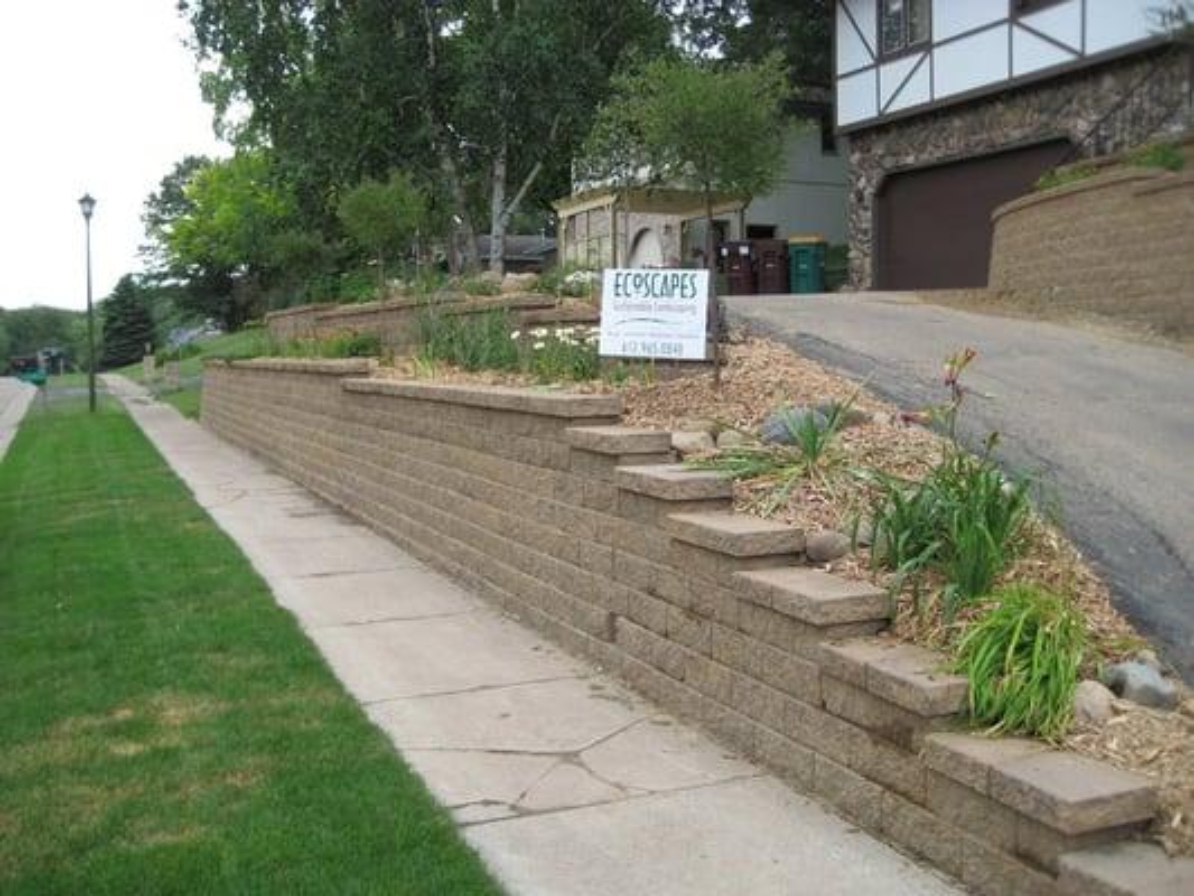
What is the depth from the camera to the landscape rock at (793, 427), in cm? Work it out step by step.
Edge pixels: (763, 440), (819, 409)
Physical span across the view ≈ 31.6 cm
Span in the image = √((819 - 763)² + (440 - 409)²) = 64 px
Focal length ≈ 1270 px
Depth = focal length · physical span / span in the image = 1270 · 31.6 / 64 = 627.1 cm
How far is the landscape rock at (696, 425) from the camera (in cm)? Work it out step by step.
Edge pixels: (675, 422), (719, 428)
Physical span across the view ≈ 23.2 cm
Span in the image = √((719 - 675)² + (428 - 422)²) = 44 px
Depth = focal length · physical span / span in the image = 1270 · 23.2 / 44 = 669.6 cm
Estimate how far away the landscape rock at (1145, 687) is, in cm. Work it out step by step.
Edge pixels: (1101, 673), (1179, 700)
Physical span across the view ≈ 26.8 cm
Span in the image = √((1179 - 1101)² + (700 - 673)²) = 83 px
Depth = focal length · physical span / span in the image = 1270 · 26.8 / 83 = 410.1 cm
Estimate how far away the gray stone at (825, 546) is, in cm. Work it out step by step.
Edge pixels: (804, 546), (851, 546)
Physical span across the view ≈ 18.7 cm
Span in the image = 851 - 804 = 47 px
Depth = focal length · physical span / span in the image = 1270 · 18.7 / 47 = 505.3 cm
